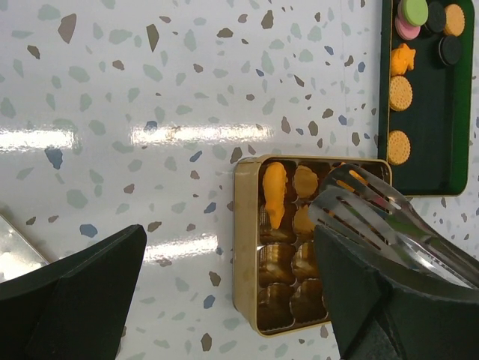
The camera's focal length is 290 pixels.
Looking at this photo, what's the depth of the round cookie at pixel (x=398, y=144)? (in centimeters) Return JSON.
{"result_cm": 40.5}
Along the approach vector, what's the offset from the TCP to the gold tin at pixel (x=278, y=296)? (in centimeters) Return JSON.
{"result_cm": 3.8}
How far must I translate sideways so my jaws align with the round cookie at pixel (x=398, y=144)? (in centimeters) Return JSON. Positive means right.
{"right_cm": 22.5}
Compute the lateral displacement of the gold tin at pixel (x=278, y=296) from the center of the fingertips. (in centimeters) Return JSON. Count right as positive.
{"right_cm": 4.6}
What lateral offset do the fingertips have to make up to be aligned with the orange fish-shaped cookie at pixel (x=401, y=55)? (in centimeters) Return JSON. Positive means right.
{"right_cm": 22.7}
